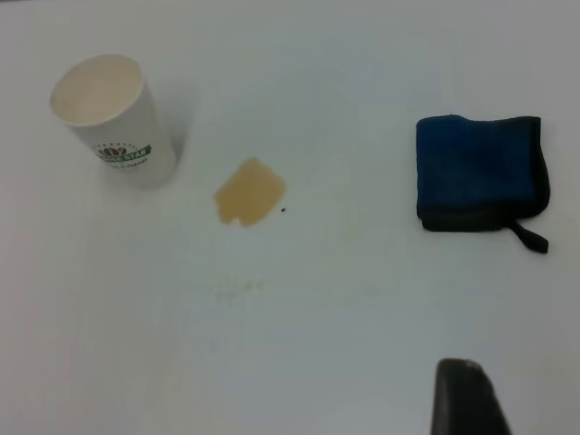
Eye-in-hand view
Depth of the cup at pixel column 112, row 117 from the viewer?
Around 52.8 centimeters.
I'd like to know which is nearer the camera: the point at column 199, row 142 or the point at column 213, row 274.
The point at column 213, row 274.
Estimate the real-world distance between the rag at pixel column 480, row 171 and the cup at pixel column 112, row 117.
Around 31.5 centimeters.
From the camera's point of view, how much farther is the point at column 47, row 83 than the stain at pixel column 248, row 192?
Around 14.4 centimeters.
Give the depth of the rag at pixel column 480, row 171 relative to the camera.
Around 55.9 centimeters.
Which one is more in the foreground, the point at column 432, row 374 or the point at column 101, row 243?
The point at column 432, row 374.
